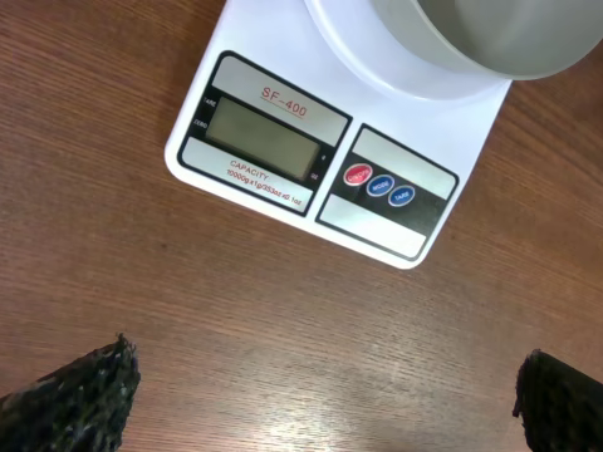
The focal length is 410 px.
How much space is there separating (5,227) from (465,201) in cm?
24.6

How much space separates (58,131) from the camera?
0.190 metres

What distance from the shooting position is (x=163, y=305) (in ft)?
0.713

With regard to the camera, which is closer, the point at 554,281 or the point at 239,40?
the point at 239,40

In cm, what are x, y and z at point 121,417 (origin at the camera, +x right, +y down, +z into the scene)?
(-3.9, 4.2, 9.1)

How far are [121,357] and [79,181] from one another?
13.2cm

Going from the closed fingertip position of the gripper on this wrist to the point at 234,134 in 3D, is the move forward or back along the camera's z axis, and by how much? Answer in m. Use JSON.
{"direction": "forward", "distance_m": 0.098}

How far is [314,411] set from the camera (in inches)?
10.01

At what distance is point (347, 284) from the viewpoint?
24.3 cm

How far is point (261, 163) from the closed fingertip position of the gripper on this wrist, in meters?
0.125

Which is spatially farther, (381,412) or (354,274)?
(381,412)

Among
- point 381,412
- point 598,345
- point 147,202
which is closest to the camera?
point 147,202

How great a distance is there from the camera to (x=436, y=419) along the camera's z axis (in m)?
0.283

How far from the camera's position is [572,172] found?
0.905 feet

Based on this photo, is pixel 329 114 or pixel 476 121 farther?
pixel 476 121

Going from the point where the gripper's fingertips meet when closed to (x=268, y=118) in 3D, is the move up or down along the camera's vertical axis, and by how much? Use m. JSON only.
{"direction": "up", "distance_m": 0.084}

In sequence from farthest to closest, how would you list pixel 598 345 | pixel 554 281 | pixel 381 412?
pixel 598 345, pixel 554 281, pixel 381 412

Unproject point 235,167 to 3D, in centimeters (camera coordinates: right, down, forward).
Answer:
(-3.1, -2.8, 19.7)

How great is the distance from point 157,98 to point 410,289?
18.0 centimetres

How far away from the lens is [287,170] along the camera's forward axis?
203mm

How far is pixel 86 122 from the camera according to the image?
0.193 m

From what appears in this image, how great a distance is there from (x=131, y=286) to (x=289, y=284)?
82 mm

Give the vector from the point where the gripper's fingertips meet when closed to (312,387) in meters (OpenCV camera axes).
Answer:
(0.000, 0.065, 0.155)

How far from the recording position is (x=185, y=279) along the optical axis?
218 millimetres

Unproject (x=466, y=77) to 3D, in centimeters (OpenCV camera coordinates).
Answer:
(8.0, -7.2, 19.2)

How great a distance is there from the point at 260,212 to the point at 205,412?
120mm

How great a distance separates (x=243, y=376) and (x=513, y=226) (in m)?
0.201
